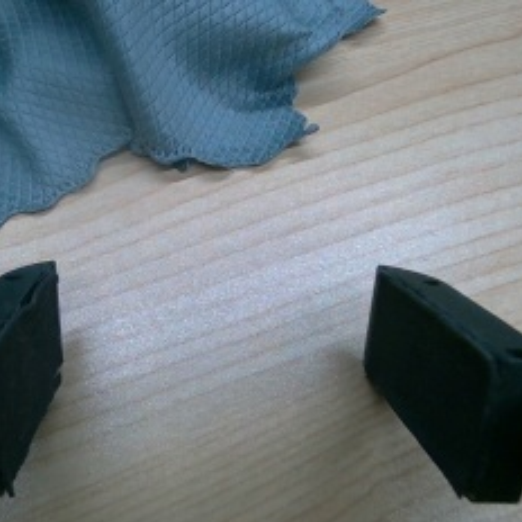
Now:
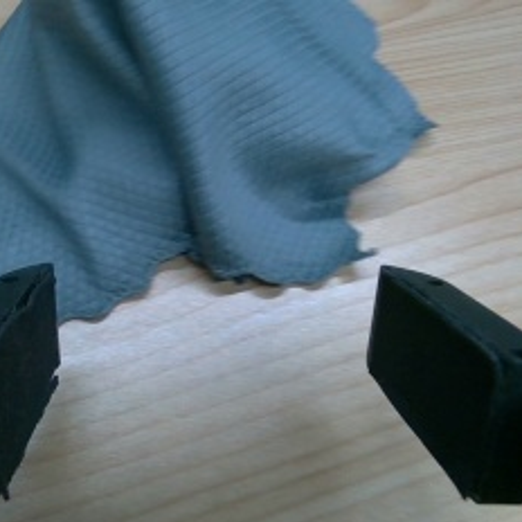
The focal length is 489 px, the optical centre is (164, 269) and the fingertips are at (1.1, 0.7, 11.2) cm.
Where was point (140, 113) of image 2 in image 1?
[71, 13]
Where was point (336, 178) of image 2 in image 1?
[275, 62]
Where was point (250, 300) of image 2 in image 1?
[196, 186]
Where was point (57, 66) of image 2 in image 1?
out of view
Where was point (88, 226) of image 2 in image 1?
[29, 125]
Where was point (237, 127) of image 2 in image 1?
[163, 11]
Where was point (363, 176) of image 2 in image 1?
[302, 57]
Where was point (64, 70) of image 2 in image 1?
out of view
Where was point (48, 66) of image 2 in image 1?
out of view
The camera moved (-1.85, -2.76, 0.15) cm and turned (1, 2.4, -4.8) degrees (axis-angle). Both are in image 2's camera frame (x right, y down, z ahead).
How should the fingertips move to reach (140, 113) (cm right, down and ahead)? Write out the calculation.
Same point in image 1: (71, 13)
Lens distortion: small
Without the rotation = (71, 13) rotated by (-1, -2.4, 4.8) degrees = (72, 14)
Shift in y = 14 − 113 = -99 px
Pixels from centre = 14 − 269 = -255 px
Depth = (focal length × move down − pixels from centre × move ahead) ÷ shift = (489 × (-2.76) − (-255) × 0.15) ÷ (-99) = (-1349.64 − (-38.25)) ÷ (-99) = -1311.39 ÷ (-99) = 13.2 cm
Right of the camera = (x − centre x) × depth ÷ focal length = (140 − 164) × 13.2 ÷ 489 = -0.6 cm
Down from the camera = (y − centre y) × depth ÷ focal length = (113 − 269) × 13.2 ÷ 489 = -4.2 cm
Offset = (right, down, depth) − fingertips = (-0.6, -4.2, 13.2) − (1.1, 0.7, 11.2) = (-1.7, -4.9, 2.0) cm
Between the fingers? no
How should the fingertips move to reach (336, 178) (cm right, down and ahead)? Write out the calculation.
Same point in image 1: (275, 62)
Lens distortion: small
Without the rotation = (275, 62) rotated by (-1, -2.4, 4.8) degrees = (269, 83)
Shift in y = 83 − 178 = -95 px
Pixels from centre = 83 − 269 = -186 px
Depth = (focal length × move down − pixels from centre × move ahead) ÷ shift = (489 × (-2.76) − (-186) × 0.15) ÷ (-95) = (-1349.64 − (-27.9)) ÷ (-95) = -1321.74 ÷ (-95) = 13.9 cm
Right of the camera = (x − centre x) × depth ÷ focal length = (336 − 164) × 13.9 ÷ 489 = 4.9 cm
Down from the camera = (y − centre y) × depth ÷ focal length = (178 − 269) × 13.9 ÷ 489 = -2.6 cm
Offset = (right, down, depth) − fingertips = (4.9, -2.6, 13.9) − (1.1, 0.7, 11.2) = (3.8, -3.3, 2.7) cm
Between the fingers? no
